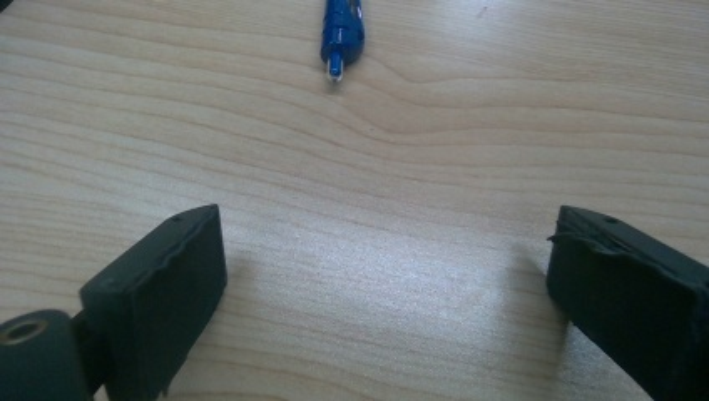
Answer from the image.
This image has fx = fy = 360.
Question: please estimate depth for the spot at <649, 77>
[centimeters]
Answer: 13.6 centimeters.

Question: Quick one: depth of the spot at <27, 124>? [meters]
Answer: 0.125 meters.

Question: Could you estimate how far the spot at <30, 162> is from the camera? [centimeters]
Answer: 11.8 centimeters.

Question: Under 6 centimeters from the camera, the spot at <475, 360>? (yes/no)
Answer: No.

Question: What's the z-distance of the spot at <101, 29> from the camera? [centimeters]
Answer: 14.8 centimeters.

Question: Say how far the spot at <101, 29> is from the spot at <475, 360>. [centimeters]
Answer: 18.3 centimeters.

